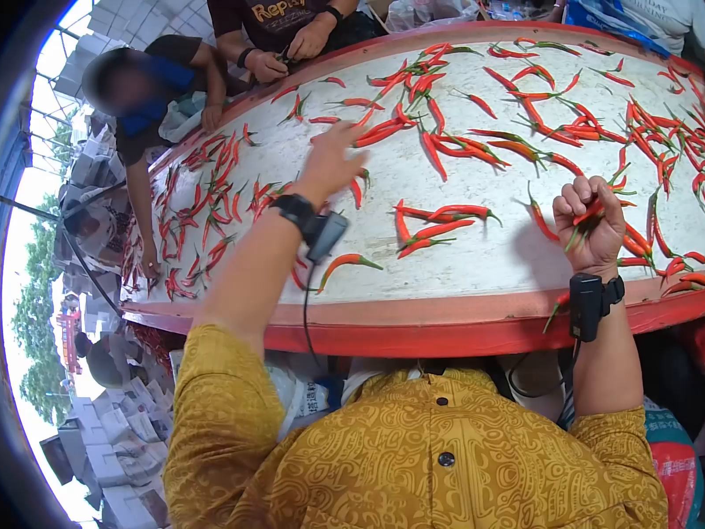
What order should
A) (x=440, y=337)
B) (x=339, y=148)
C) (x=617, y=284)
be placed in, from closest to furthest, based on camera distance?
(x=617, y=284) → (x=440, y=337) → (x=339, y=148)

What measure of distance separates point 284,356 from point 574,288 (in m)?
0.607

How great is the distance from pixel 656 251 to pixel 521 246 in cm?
24.7

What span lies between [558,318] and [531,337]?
0.151 feet

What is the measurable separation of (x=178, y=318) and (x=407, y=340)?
0.596 m

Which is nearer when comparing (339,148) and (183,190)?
(339,148)

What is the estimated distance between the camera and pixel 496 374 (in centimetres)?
36.2

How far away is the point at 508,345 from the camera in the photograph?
11.29 inches

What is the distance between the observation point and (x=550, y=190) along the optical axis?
306 mm

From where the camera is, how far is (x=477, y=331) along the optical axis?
0.997 ft

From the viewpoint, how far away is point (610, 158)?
0.262m

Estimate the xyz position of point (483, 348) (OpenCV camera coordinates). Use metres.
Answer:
(0.162, 0.107, 0.300)

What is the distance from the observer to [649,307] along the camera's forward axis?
19.6 centimetres

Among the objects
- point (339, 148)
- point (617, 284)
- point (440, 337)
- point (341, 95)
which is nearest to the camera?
point (617, 284)

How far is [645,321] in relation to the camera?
7.74 inches

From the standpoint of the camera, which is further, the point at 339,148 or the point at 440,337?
the point at 339,148

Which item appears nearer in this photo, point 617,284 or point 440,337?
point 617,284

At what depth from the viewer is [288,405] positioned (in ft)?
1.740

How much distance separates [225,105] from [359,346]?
0.852m

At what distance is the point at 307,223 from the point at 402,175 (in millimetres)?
177

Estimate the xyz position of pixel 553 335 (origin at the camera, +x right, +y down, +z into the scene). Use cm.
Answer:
(24.8, 9.1, 26.2)

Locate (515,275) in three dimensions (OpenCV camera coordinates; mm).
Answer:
(216, 15, 314)

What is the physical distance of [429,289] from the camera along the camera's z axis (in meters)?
0.359
